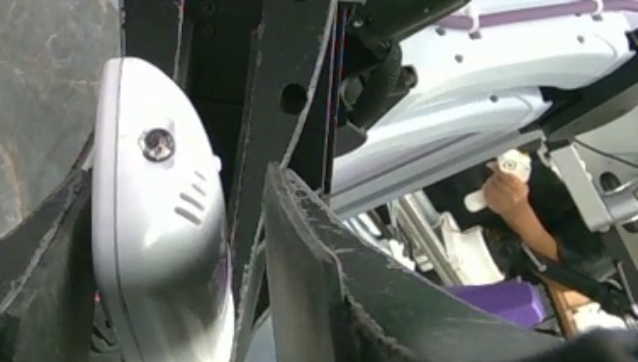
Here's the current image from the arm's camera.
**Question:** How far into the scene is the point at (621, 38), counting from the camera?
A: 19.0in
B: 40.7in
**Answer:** A

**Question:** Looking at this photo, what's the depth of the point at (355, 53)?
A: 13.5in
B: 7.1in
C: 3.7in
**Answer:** A

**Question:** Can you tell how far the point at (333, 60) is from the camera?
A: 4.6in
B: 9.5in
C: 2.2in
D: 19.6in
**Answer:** B

